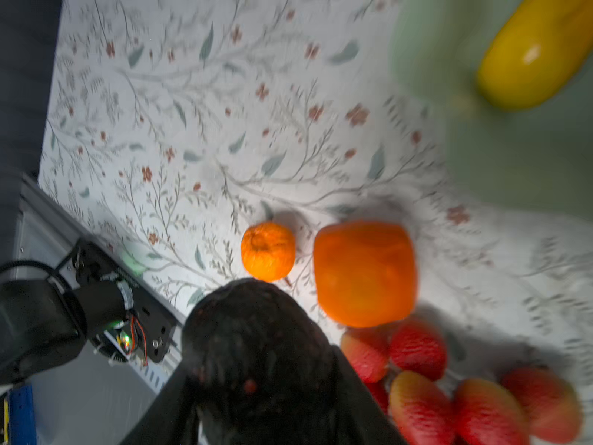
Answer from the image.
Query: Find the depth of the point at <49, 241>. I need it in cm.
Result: ~38.7 centimetres
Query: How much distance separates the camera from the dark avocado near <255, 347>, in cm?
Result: ~6.5 centimetres
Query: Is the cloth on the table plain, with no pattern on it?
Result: No, it has a pattern of flowers and leaves.
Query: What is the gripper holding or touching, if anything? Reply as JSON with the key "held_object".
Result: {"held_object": "dark, bumpy, rounded object that looks like an avocado"}
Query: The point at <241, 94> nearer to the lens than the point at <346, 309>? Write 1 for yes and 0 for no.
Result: 0
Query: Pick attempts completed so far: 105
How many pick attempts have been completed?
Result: 105 pick attempts
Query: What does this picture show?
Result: A robot's wrist camera looks down at a floral-patterned cloth with a dark, bumpy object at the gripper, two orange items, several red strawberry-like fruits and a yellow object on a pale green surface.
